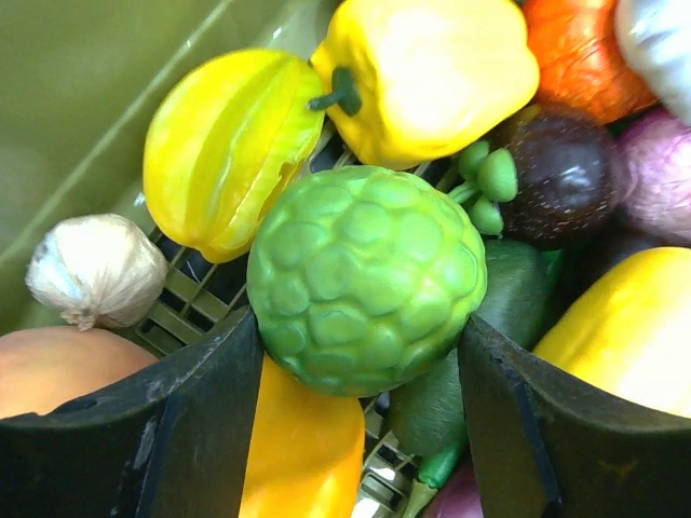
viewer distance to the surface at 346,404 = 7 inches.
front-most of the surface at 8,351, the surface at 481,330 = The surface at 481,330.
the surface at 203,466 distance from lens = 4 inches.
